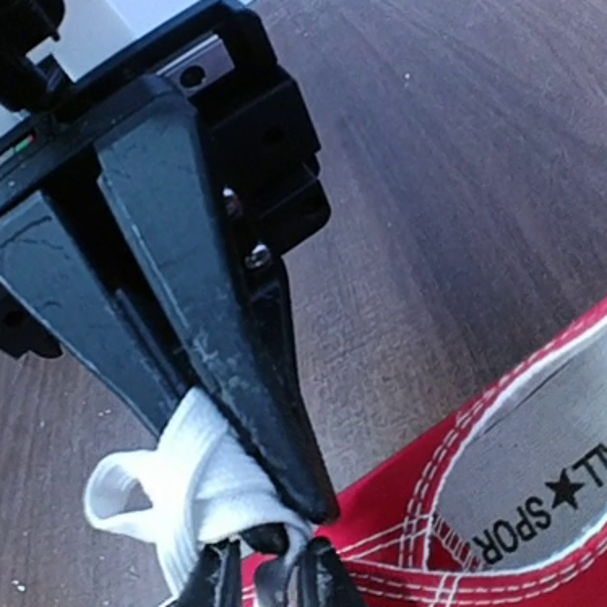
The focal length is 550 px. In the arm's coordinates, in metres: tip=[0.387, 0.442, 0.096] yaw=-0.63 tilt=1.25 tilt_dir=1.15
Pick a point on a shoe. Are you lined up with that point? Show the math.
Shoe: at (502, 539)
Spot straight below the gripper: (268, 559)
Offset right in the image ~ 0.033 m
Offset up in the image ~ 0.007 m
Image right, in the arm's axes = (cos(yaw), sin(yaw)) = (cos(-0.63), sin(-0.63)) = (0.808, -0.589)
Image up, in the arm's axes = (-sin(yaw), cos(yaw)) = (0.589, 0.808)
Move = offset right * image right + offset up * image up = 0.033 * (0.808, -0.589) + 0.007 * (0.589, 0.808) = (0.031, -0.014) m
New position = tip + move = (0.387, 0.442) + (0.031, -0.014) = (0.418, 0.428) m
Length of the move = sqrt(0.031**2 + (-0.014)**2) = 0.034 m
Lined up (within 0.02 m)? 0.034 >= 0.02, so no
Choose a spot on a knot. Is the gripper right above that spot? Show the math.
Knot: at (210, 494)
Spot straight below the gripper: (268, 559)
Offset right in the image ~ 0.004 m
Offset up in the image ~ 0.005 m
Image right, in the arm's axes = (cos(yaw), sin(yaw)) = (cos(-0.63), sin(-0.63)) = (0.808, -0.589)
Image up, in the arm's axes = (-sin(yaw), cos(yaw)) = (0.589, 0.808)
Move = offset right * image right + offset up * image up = 0.004 * (0.808, -0.589) + 0.005 * (0.589, 0.808) = (0.006, 0.002) m
New position = tip + move = (0.387, 0.442) + (0.006, 0.002) = (0.393, 0.444) m
Length of the move = sqrt(0.006**2 + 0.002**2) = 0.006 m
Lined up (within 0.02 m)? 0.006 < 0.02, so yes
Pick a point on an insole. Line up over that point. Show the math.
Insole: at (541, 474)
Spot straight below the gripper: (268, 559)
Offset right in the image ~ 0.047 m
Offset up in the image ~ 0.021 m
Image right, in the arm's axes = (cos(yaw), sin(yaw)) = (cos(-0.63), sin(-0.63)) = (0.808, -0.589)
Image up, in the arm's axes = (-sin(yaw), cos(yaw)) = (0.589, 0.808)
Move = offset right * image right + offset up * image up = 0.047 * (0.808, -0.589) + 0.021 * (0.589, 0.808) = (0.050, -0.011) m
New position = tip + move = (0.387, 0.442) + (0.050, -0.011) = (0.437, 0.431) m
Length of the move = sqrt(0.050**2 + (-0.011)**2) = 0.051 m
Lined up already (within 0.02 m)? 0.051 >= 0.02, so no
